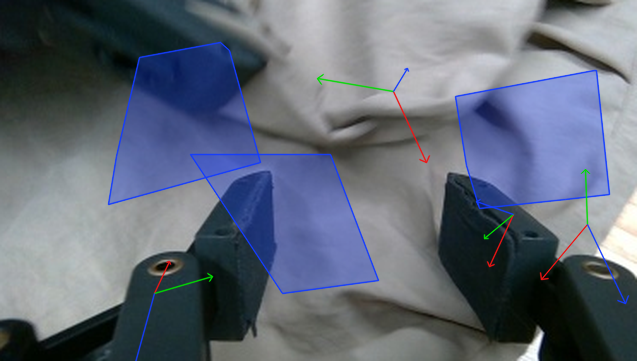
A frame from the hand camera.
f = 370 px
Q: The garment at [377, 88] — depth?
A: about 9.7 centimeters
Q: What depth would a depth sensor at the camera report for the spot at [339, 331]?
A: about 8.6 centimeters
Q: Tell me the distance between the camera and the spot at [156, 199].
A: about 10.4 centimeters
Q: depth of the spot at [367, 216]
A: about 9.9 centimeters
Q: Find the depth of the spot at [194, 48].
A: about 7.1 centimeters
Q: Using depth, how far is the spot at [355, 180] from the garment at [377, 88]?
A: about 2.5 centimeters
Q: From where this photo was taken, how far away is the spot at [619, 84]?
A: about 11.6 centimeters
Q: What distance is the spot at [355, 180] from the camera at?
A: about 10.3 centimeters
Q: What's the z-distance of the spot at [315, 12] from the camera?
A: about 10.4 centimeters
